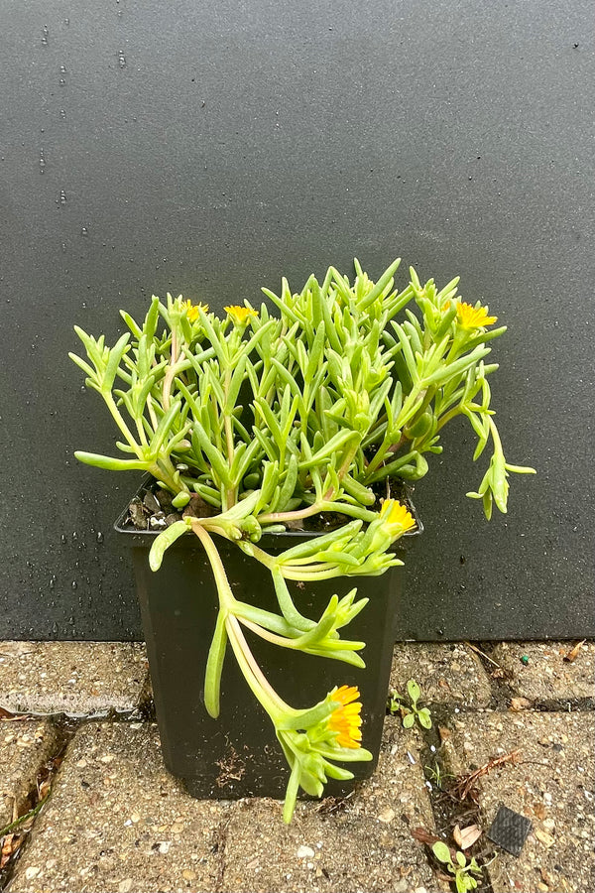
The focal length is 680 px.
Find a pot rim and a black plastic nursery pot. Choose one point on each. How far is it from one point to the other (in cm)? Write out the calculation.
Pot rim: pixel (265, 535), depth ≈ 18.0 cm
Black plastic nursery pot: pixel (291, 673), depth ≈ 19.6 cm
Difference in the image plane ≈ 4.3 cm
Depth difference = 19.6 - 18.0 = 1.6 cm
Distance = sqrt(difference in the image plane^2 + depth difference^2) = sqrt(4.3^2 + 1.6^2) = 4.6 cm
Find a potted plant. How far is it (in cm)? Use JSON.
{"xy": [285, 506], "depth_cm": 18.5}
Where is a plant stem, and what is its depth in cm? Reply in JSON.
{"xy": [238, 635], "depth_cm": 16.5}
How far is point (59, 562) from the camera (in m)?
0.281
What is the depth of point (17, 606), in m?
0.283
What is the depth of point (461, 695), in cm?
25.4
